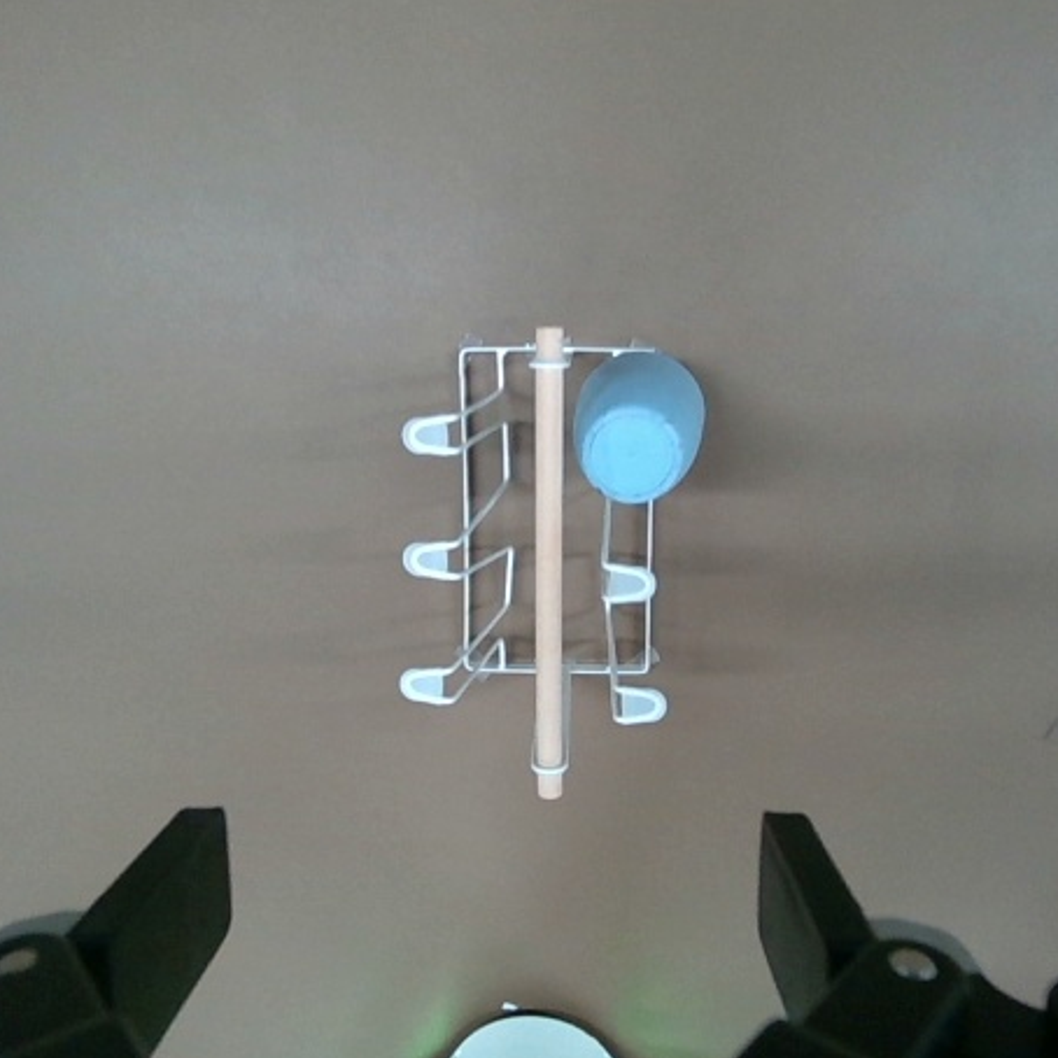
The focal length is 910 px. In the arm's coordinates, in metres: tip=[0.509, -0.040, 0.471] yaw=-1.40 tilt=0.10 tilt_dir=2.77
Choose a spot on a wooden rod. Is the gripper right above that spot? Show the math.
Wooden rod: pixel (551, 730)
Where the gripper would land: (559, 546)
Gap right in the image ≈ -0.006 m
Gap up in the image ≈ -0.101 m
Image right, in the arm's axes = (cos(yaw), sin(yaw)) = (cos(-1.40), sin(-1.40)) = (0.170, -0.985)
Image up, in the arm's axes = (-sin(yaw), cos(yaw)) = (0.985, 0.170)
Move = gap right × image right + gap up × image up = -0.006 × (0.170, -0.985) + (-0.101) × (0.985, 0.170) = (-0.101, -0.011) m
New position = tip + move = (0.509, -0.040) + (-0.101, -0.011) = (0.408, -0.051) m
Distance to move = √((-0.101)² + (-0.011)²) = 0.102 m
Lined up (within 0.02 m)? 0.102 ≥ 0.02, so no
